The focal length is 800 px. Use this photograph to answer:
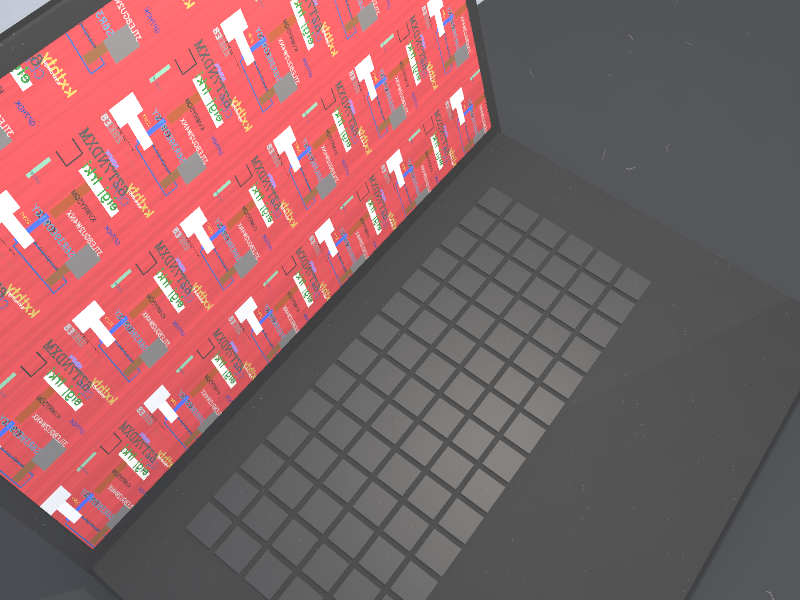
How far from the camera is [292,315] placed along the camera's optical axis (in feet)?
1.377

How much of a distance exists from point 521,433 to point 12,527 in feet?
0.848

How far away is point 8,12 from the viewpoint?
57.36 inches

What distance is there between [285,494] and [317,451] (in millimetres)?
26

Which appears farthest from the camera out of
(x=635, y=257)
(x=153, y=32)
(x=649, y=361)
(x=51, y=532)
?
(x=635, y=257)

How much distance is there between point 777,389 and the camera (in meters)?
0.427

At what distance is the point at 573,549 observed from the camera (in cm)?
38.2

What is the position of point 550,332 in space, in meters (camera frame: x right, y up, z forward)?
(0.083, -0.018, 0.440)

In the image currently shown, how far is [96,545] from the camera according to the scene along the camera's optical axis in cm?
37.0

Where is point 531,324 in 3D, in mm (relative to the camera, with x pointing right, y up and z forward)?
(73, -14, 442)

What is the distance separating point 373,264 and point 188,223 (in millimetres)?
137

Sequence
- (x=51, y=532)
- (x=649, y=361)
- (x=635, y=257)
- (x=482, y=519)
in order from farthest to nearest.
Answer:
1. (x=635, y=257)
2. (x=649, y=361)
3. (x=482, y=519)
4. (x=51, y=532)

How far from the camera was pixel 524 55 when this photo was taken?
56.5cm

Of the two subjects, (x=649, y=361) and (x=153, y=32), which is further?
(x=649, y=361)

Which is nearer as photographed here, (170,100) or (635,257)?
(170,100)

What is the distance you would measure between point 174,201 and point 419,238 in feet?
0.561

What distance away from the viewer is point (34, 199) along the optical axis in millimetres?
290

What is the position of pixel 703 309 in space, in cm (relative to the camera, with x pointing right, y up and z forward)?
(17.2, -0.5, 45.1)

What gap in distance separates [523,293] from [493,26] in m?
0.233

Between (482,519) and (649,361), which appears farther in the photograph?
(649,361)

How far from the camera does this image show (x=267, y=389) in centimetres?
42.0

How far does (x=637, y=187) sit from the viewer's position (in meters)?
0.508

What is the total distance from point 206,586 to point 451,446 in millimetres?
135
